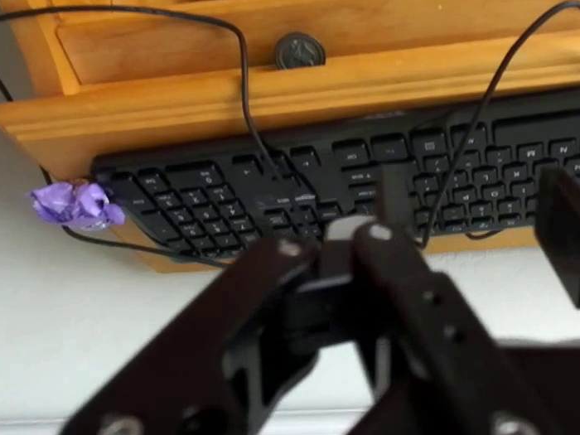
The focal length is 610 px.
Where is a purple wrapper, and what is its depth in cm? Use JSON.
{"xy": [78, 204], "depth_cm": 39.1}
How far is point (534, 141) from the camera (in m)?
0.36
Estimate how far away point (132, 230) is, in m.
0.45
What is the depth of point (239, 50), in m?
0.38
